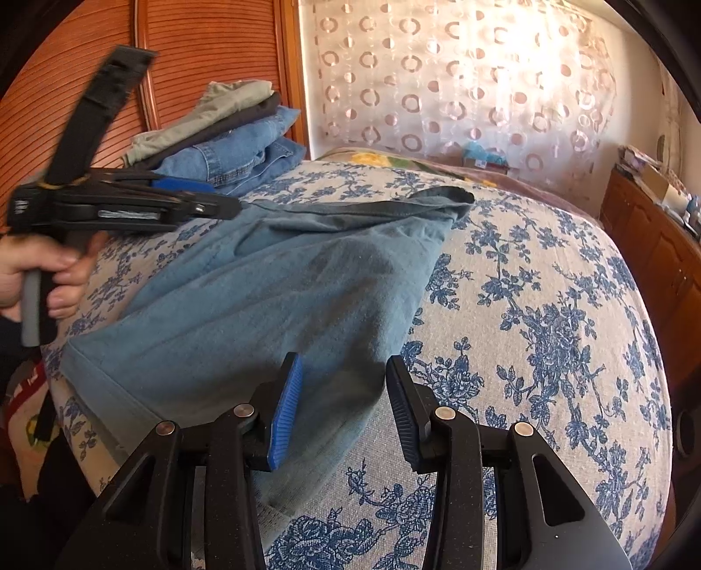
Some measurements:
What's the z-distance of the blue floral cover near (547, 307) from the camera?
In camera coordinates, the blue floral cover near (547, 307) has a depth of 16.1 centimetres.
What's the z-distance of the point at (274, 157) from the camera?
In camera coordinates, the point at (274, 157) has a depth of 34.8 centimetres.
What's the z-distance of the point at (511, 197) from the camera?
In camera coordinates, the point at (511, 197) has a depth of 29.7 centimetres.
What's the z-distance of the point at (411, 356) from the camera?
In camera coordinates, the point at (411, 356) has a depth of 14.5 centimetres.
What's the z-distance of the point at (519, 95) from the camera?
In camera coordinates, the point at (519, 95) has a depth of 115.3 centimetres.
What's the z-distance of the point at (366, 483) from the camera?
In camera coordinates, the point at (366, 483) has a depth of 9.7 centimetres.
